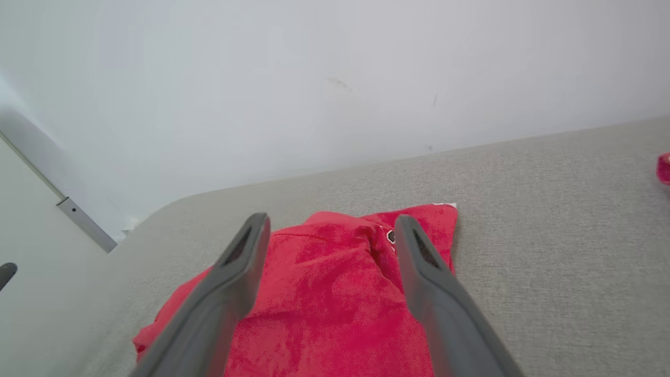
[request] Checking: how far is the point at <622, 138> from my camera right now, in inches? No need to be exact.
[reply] Roughly 12 inches.
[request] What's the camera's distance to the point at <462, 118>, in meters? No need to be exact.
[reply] Its depth is about 0.58 meters.
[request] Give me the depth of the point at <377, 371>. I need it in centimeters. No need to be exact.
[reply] It's 20 centimeters away.
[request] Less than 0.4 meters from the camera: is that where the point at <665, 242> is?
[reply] yes
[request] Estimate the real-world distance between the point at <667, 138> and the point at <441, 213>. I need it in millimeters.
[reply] roughly 224 millimeters
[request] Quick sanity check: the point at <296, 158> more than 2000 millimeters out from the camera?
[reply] no
